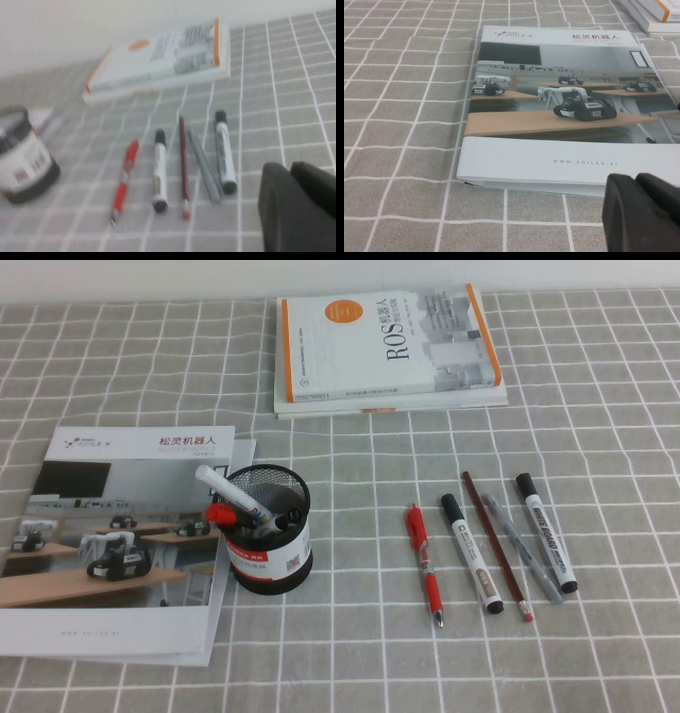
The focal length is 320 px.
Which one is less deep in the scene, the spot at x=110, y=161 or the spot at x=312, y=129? The spot at x=312, y=129.
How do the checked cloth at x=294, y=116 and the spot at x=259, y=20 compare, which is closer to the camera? The checked cloth at x=294, y=116.
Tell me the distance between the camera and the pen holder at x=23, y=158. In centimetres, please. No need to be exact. 42 cm.
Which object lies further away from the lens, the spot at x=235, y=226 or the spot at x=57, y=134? The spot at x=57, y=134.
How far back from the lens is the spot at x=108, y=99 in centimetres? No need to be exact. 62 cm.
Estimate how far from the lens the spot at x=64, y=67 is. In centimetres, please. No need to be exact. 88 cm.
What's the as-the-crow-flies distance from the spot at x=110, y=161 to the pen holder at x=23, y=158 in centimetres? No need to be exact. 11 cm.
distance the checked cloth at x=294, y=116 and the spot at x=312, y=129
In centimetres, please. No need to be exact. 4 cm.
